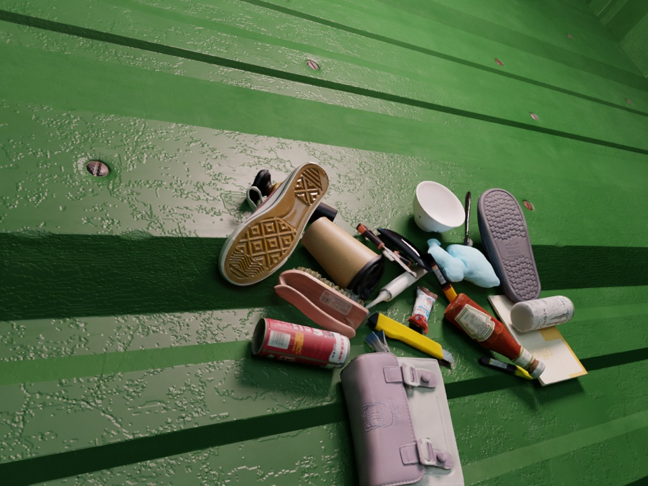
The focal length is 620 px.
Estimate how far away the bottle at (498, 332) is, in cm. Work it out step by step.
Opposite edges: (449, 301), (542, 372)
Real size parallel to the image plane ≈ 21.3 cm
Size in pixels = sqrt((542 - 449)^2 + (372 - 301)^2) = 117 px
Depth = focal length * real size / size in pixels = 620 * 21.3 / 117 = 112.9 cm
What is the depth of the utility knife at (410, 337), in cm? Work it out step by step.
Opposite edges: (368, 317), (453, 359)
Real size parallel to the image plane ≈ 16.0 cm
Size in pixels = sqrt((453 - 368)^2 + (359 - 317)^2) = 95 px
Depth = focal length * real size / size in pixels = 620 * 16.0 / 95 = 104.4 cm
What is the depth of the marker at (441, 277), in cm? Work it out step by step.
Opposite edges: (426, 253), (454, 300)
Real size parallel to the image plane ≈ 10.2 cm
Size in pixels = sqrt((454 - 426)^2 + (300 - 253)^2) = 55 px
Depth = focal length * real size / size in pixels = 620 * 10.2 / 55 = 115.0 cm
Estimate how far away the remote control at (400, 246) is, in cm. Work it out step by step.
Opposite edges: (376, 230), (430, 268)
Real size parallel to the image plane ≈ 12.2 cm
Size in pixels = sqrt((430 - 376)^2 + (268 - 230)^2) = 66 px
Depth = focal length * real size / size in pixels = 620 * 12.2 / 66 = 114.6 cm
